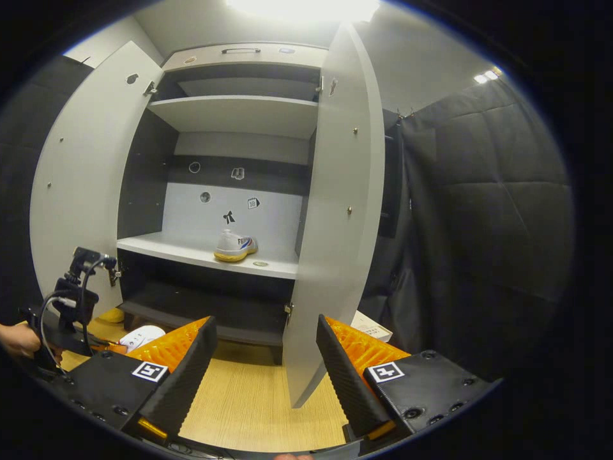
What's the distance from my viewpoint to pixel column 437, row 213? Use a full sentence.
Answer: Pixel column 437, row 213 sits 80.5 centimeters from the camera.
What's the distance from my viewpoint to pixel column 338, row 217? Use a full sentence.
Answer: Pixel column 338, row 217 sits 23.6 centimeters from the camera.
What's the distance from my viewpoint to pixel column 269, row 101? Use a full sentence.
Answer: Pixel column 269, row 101 sits 40.2 centimeters from the camera.
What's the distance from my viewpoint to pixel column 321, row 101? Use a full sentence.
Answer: Pixel column 321, row 101 sits 38.0 centimeters from the camera.
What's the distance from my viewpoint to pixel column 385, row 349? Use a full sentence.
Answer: Pixel column 385, row 349 sits 9.3 centimeters from the camera.
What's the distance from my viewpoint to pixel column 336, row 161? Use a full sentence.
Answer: Pixel column 336, row 161 sits 26.2 centimeters from the camera.
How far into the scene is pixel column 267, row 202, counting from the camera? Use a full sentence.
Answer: From the viewpoint of this photo, pixel column 267, row 202 is 66.9 centimeters away.
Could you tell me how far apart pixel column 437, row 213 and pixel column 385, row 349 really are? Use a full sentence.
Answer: Pixel column 385, row 349 lies at a distance from pixel column 437, row 213 of about 92.3 centimeters.
